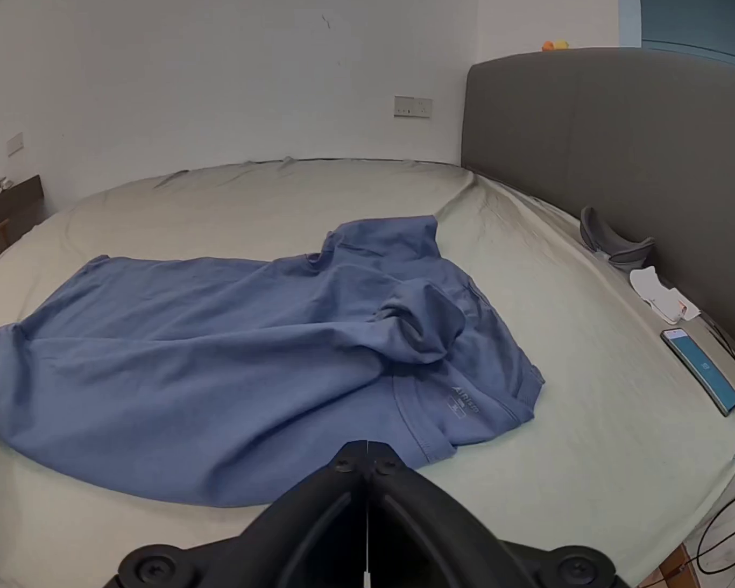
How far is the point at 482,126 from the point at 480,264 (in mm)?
995

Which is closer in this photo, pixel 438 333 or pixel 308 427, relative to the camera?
pixel 308 427

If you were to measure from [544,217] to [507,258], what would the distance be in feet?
1.12

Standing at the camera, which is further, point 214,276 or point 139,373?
point 214,276

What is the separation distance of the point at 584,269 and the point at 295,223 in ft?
1.73

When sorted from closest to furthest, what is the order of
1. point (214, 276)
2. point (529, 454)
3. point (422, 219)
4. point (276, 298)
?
1. point (529, 454)
2. point (276, 298)
3. point (214, 276)
4. point (422, 219)

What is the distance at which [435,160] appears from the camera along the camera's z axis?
4.552ft

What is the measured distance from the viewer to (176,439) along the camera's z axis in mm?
175

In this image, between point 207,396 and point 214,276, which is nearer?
point 207,396

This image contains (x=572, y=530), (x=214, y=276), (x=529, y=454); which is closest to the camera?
(x=572, y=530)

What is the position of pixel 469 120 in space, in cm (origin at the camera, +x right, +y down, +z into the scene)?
(45.5, -79.3, 120.3)

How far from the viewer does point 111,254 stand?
465mm

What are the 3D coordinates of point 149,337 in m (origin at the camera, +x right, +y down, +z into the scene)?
(-0.233, 0.042, 0.271)

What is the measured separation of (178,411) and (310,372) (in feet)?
0.35

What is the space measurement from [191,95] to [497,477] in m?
1.58

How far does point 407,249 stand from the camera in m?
0.42

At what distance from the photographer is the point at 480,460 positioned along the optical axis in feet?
0.60

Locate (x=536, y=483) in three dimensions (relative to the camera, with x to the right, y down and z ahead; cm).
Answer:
(11.8, 12.8, 16.3)

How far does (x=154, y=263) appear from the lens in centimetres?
42.3

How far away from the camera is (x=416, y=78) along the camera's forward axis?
1.16 meters

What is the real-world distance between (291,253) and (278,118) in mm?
1058

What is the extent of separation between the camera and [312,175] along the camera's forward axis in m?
0.95

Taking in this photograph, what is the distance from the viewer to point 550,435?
195 mm
